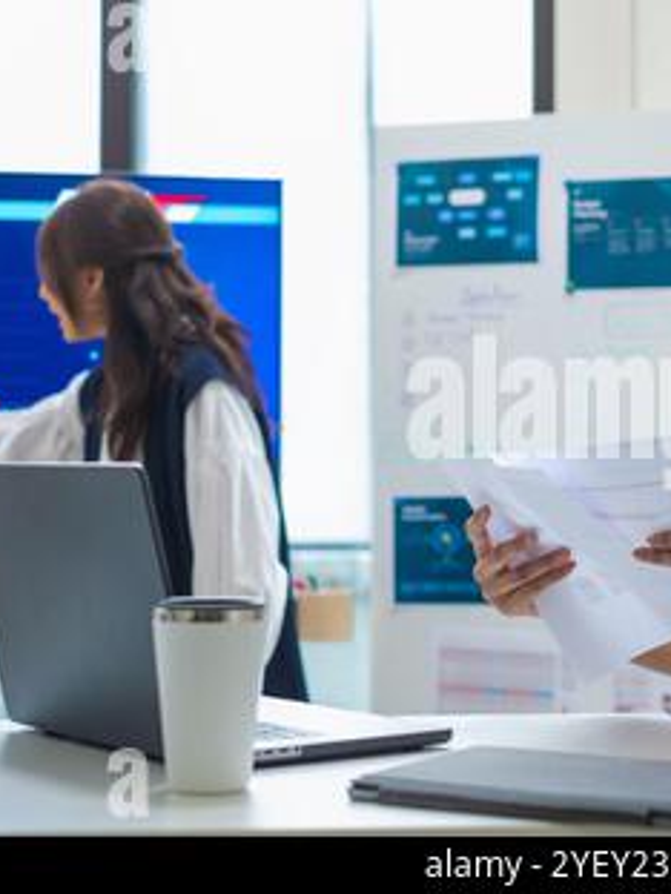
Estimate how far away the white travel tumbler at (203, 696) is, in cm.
277.3
